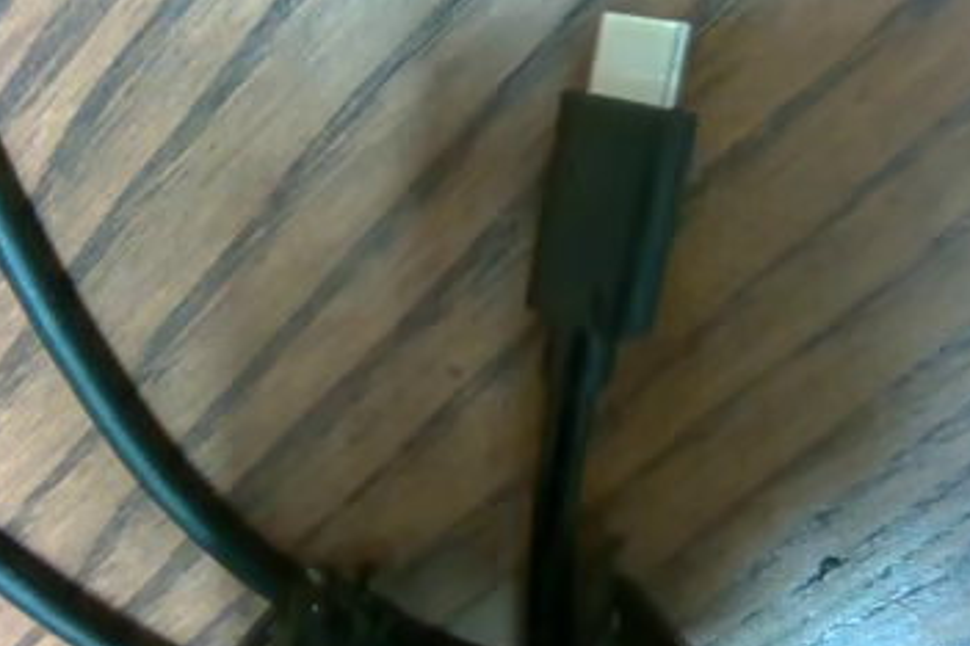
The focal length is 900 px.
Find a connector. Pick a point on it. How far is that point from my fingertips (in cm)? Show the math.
Where the fingertips would meet: at (486, 617), depth ~ 9.5 cm
Connector: at (623, 144), depth ~ 7.9 cm
Forward = object depth - fingertip depth = 7.9 - 9.5 = -1.6 cm
Right of the fingertips ~ 1.2 cm
Down from the fingertips ~ -4.8 cm
Distance = sqrt(forward**2 + right**2 + down**2) = sqrt((-1.6)**2 + 1.2**2 + (-4.8)**2) = 5.2 cm
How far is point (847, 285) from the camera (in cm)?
8.3
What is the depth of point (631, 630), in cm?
7.8
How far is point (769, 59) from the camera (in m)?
0.08
